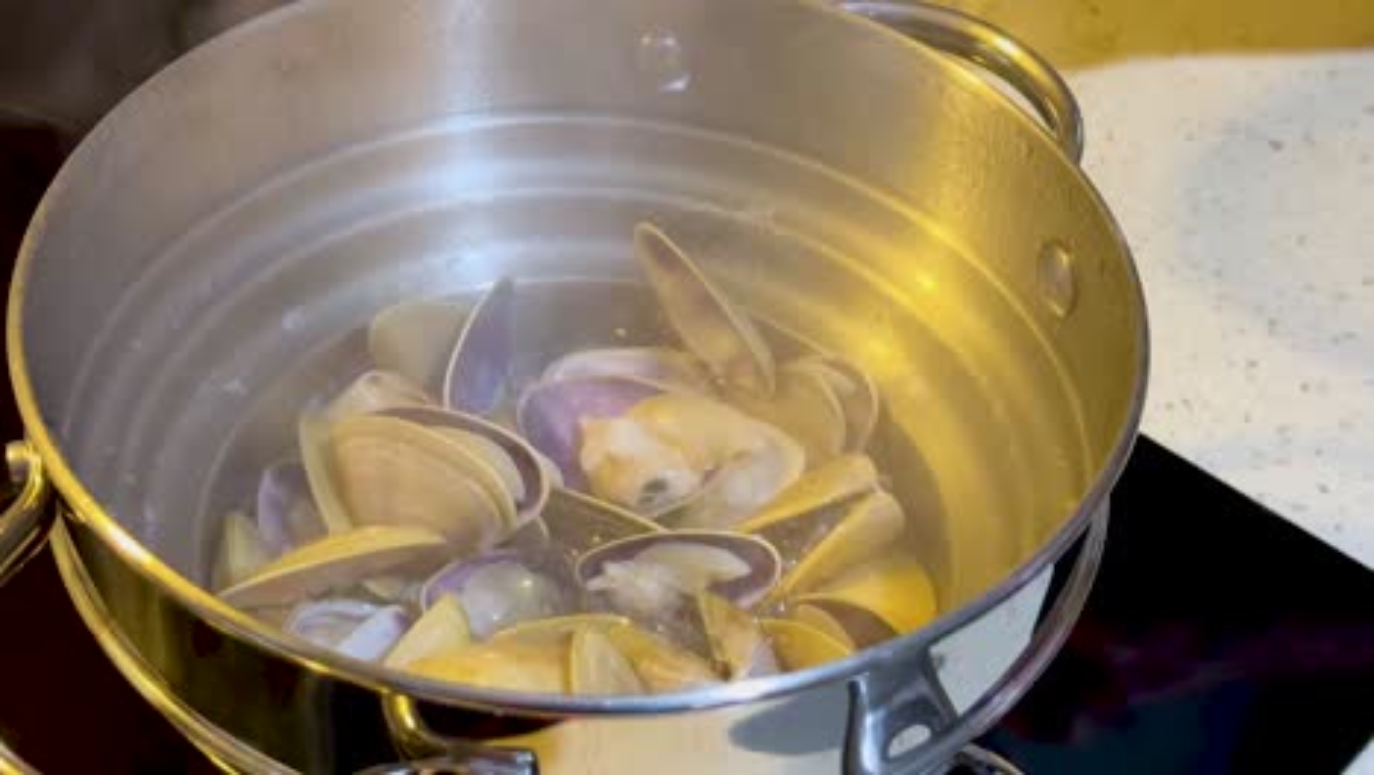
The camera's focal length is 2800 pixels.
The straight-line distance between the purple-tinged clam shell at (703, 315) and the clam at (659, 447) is 4.2 cm.
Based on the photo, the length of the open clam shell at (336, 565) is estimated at 4.7 cm.
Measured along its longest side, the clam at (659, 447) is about 6.5 cm.
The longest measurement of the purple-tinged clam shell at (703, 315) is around 5.1 cm.
